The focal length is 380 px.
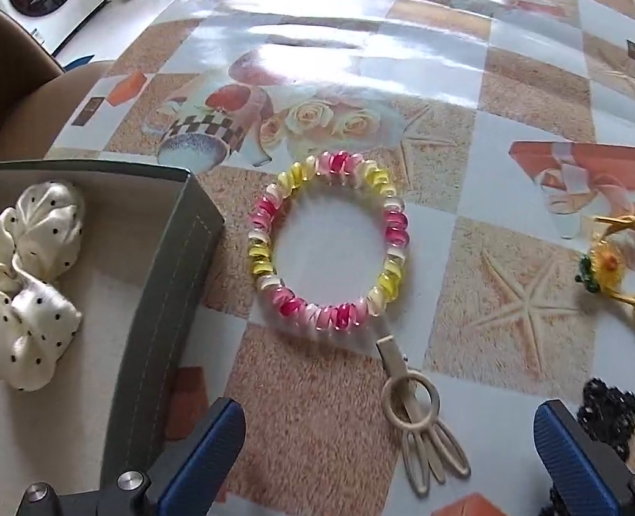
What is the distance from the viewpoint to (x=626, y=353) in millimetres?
109

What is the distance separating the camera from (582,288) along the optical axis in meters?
0.123

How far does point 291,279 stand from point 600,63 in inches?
9.35

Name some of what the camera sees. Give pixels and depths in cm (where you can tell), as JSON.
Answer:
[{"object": "white dotted scrunchie", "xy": [16, 295]}, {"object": "beige hair clip", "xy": [418, 428], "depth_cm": 11.1}, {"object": "grey tray", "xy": [164, 307], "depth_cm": 12.1}]

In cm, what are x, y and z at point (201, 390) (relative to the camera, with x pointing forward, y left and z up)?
(13.2, 4.5, -4.8)

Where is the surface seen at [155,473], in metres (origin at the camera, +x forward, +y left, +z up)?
(0.073, 0.041, -0.048)

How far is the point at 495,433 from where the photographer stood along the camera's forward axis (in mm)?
109

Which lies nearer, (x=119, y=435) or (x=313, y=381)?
(x=119, y=435)

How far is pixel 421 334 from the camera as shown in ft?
0.417

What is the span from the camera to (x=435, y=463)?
0.355ft

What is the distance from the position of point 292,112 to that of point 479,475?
6.98 inches

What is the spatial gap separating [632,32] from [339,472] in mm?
361

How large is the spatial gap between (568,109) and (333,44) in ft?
0.451

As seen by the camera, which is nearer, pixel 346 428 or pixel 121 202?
pixel 346 428

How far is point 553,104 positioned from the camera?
0.161m

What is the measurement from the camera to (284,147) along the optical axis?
0.169 meters

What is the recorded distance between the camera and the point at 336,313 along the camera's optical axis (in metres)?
0.129

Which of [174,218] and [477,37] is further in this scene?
[477,37]
